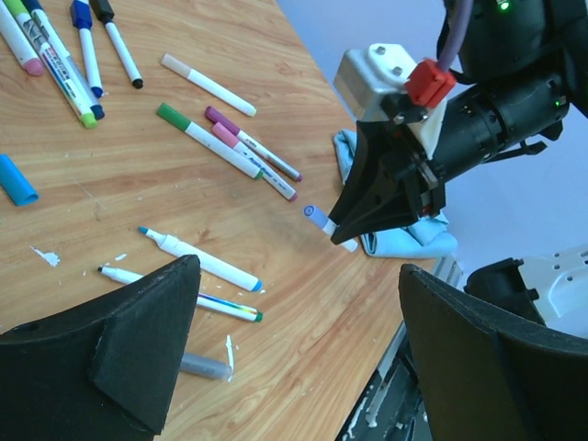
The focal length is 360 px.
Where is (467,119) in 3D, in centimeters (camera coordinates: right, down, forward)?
(12.1, -7.5, 25.8)

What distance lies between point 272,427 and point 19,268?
0.197 metres

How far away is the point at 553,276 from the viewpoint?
0.391 meters

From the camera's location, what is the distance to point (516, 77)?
25.1 cm

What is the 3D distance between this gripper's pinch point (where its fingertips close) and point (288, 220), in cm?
25.9

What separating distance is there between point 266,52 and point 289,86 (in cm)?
6.9

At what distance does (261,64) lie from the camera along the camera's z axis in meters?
0.555

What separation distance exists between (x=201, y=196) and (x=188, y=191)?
0.013 meters

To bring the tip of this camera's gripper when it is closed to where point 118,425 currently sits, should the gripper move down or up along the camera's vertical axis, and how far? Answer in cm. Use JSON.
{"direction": "down", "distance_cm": 3.1}

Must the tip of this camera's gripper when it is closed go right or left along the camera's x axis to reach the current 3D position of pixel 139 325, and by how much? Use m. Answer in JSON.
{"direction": "left", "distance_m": 0.042}

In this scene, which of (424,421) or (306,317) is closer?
(306,317)

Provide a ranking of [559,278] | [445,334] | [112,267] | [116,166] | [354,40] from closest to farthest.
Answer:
[445,334], [112,267], [116,166], [559,278], [354,40]

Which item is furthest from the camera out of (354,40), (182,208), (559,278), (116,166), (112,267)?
(354,40)

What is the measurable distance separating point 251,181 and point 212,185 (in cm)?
5.7

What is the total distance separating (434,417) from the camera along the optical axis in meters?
0.107

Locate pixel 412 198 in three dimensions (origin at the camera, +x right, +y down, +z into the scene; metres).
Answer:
(0.086, -0.019, 0.276)

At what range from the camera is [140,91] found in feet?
1.103

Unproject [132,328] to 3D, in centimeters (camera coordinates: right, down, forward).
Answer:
(-4.3, 2.7, 9.1)

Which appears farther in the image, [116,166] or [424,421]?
[424,421]

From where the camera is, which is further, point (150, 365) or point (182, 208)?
point (182, 208)

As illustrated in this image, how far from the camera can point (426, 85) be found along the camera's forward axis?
0.185m

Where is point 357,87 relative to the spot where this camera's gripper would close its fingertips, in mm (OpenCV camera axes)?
(34, -97, 58)

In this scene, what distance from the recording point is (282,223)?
1.299ft

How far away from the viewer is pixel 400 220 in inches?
12.66

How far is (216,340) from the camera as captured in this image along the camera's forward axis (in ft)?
0.875

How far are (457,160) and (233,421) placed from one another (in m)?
0.245

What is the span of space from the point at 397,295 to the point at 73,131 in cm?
42.5
